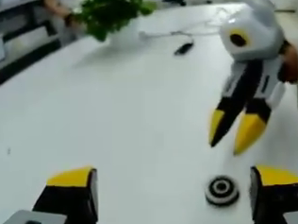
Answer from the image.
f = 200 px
Operator: Of the two, the surface at (209, 117) and the wheel @ (223, 190), which one is farther back?
Options: the surface at (209, 117) | the wheel @ (223, 190)
Robot: the surface at (209, 117)
Operator: Of the two, the surface at (47, 25) and the surface at (134, 132), which one is farther back?
Options: the surface at (47, 25) | the surface at (134, 132)
Robot: the surface at (47, 25)
Operator: Of the two, the surface at (255, 60) and the surface at (160, 144), which one is farther back?
Options: the surface at (255, 60) | the surface at (160, 144)
Robot: the surface at (160, 144)
Operator: Of the two, the surface at (195, 146) and the surface at (133, 48), which one is farther back?
Options: the surface at (133, 48) | the surface at (195, 146)
Robot: the surface at (133, 48)
Operator: Distance from the wheel @ (223, 190) to the surface at (195, 146)?
Options: 11 centimetres | 16 centimetres
Robot: 11 centimetres
Operator: From the surface at (47, 25), how far is the surface at (133, 48)?
Options: 222 centimetres | 118 centimetres | 63 centimetres
Robot: 222 centimetres
